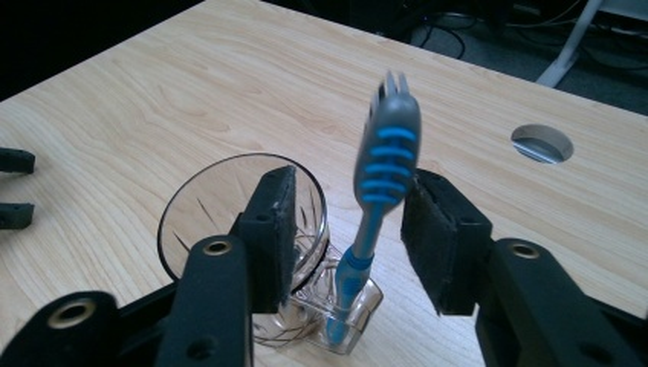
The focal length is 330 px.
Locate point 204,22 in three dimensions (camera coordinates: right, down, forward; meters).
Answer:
(-0.185, -0.250, 0.513)

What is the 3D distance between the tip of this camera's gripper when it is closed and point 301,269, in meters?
0.041

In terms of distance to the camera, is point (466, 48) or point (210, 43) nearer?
point (210, 43)

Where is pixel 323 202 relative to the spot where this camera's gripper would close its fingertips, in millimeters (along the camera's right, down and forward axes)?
(-9, 2, 38)

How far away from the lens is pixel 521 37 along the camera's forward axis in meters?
1.574

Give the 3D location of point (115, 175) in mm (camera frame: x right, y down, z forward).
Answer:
(-201, -8, 320)

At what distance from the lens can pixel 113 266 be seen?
0.840 ft

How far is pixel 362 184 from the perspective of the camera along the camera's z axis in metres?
0.067

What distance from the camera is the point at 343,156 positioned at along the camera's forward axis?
1.006 feet

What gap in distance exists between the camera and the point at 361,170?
0.067m

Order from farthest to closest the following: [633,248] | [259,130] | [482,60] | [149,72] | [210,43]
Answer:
[482,60] > [210,43] > [149,72] > [259,130] > [633,248]

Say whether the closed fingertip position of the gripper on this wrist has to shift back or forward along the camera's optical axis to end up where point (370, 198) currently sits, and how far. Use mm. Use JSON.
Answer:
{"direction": "back", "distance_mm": 46}

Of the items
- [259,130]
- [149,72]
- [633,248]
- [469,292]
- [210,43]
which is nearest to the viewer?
[469,292]

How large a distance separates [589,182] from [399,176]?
0.937 feet

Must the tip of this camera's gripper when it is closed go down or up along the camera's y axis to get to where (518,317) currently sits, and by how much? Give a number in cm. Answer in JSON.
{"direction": "down", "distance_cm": 1.6}

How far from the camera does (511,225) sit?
0.247 metres

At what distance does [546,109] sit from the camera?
0.323m

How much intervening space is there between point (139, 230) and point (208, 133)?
11.8 centimetres

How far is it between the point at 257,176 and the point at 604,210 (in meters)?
0.258

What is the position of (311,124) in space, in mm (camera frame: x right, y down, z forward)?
(-13, -60, 339)

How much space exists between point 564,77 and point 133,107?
159.1cm

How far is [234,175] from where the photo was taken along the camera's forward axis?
0.585 feet

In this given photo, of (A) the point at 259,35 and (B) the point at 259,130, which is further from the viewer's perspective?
(A) the point at 259,35

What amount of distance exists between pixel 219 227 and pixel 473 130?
24.7 centimetres

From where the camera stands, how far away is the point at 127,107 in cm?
38.7

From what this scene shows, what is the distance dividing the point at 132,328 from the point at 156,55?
48.7 centimetres

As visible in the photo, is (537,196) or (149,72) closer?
(537,196)
